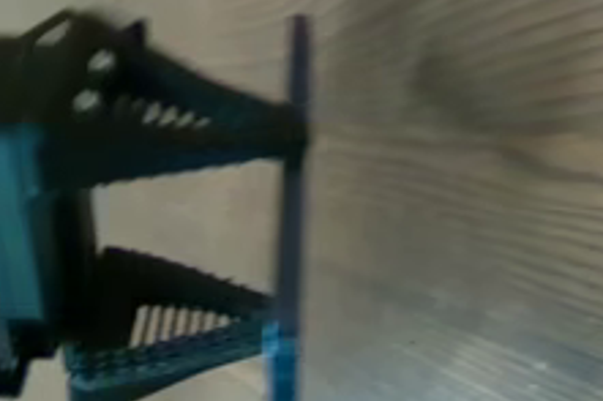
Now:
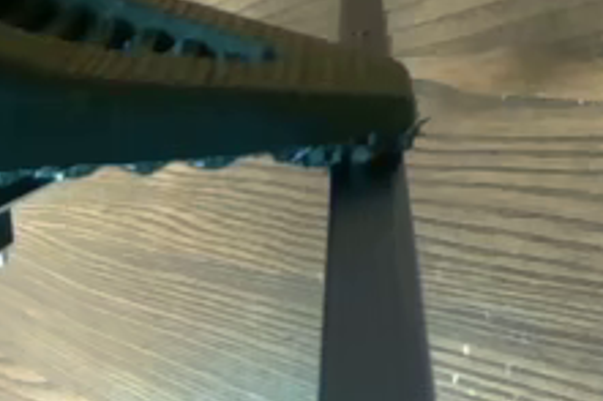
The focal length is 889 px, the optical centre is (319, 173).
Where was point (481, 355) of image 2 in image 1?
[550, 374]
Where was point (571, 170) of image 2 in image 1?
out of view
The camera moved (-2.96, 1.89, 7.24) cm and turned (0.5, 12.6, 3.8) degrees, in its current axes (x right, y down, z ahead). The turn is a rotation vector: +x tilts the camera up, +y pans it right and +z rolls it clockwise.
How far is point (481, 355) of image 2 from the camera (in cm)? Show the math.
In image 1: (550, 374)
Lens distortion: small
With the camera's turn undone = (550, 374) rotated by (-0.5, -12.6, -3.8) degrees = (362, 366)
Disparity in x = 362 - 481 = -119 px
Pixels from centre = 362 - 319 = 43 px
Depth = (focal length · move right - pixels from centre · move ahead) / disparity = (889 · (-2.96) - 43 · 7.24) / (-119) = (-2631.44 - 311.32) / (-119) = -2942.76 / (-119) = 24.7 cm
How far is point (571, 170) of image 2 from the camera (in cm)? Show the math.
In image 1: out of view, so can't triangulate
Depth ≈ 22.2 cm
